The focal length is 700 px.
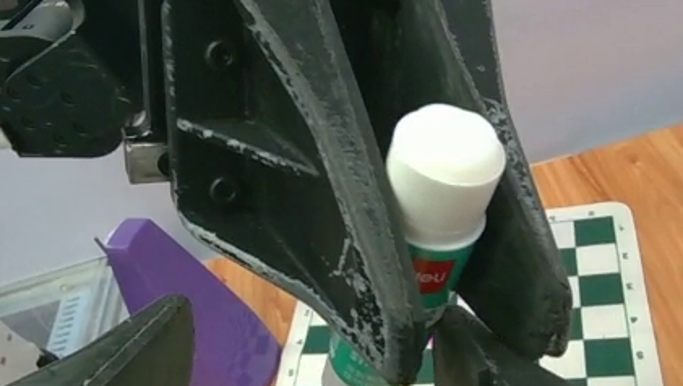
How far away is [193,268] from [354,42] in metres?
0.472

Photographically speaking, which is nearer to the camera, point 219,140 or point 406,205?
point 406,205

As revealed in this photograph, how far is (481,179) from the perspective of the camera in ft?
0.334

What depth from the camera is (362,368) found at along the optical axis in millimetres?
133

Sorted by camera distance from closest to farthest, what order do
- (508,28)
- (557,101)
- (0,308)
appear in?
(508,28), (557,101), (0,308)

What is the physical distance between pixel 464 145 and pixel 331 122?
0.022 metres

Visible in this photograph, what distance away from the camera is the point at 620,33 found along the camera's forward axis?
0.744 m

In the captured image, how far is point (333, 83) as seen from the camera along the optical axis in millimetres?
115

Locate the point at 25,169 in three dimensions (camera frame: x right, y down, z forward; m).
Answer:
(-0.364, -0.027, 0.800)

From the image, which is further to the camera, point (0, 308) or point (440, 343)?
point (0, 308)

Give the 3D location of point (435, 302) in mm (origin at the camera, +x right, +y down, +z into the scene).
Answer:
(16, 19, 119)

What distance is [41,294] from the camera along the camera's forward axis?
0.872 meters

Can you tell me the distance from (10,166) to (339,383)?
0.761 metres

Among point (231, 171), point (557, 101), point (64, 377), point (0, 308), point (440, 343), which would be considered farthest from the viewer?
point (0, 308)

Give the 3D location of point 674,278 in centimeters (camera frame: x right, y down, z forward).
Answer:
(29.2, 7.5, 60.7)

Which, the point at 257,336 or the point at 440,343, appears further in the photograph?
the point at 257,336

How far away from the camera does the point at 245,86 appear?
5.97 inches

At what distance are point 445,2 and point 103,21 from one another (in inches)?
5.96

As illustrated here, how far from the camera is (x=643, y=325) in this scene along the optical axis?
57.9 centimetres

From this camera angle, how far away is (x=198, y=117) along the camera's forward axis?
15.1 cm

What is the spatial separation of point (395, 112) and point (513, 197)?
4.7cm

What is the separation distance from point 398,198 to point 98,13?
0.567 ft

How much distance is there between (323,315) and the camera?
0.398ft
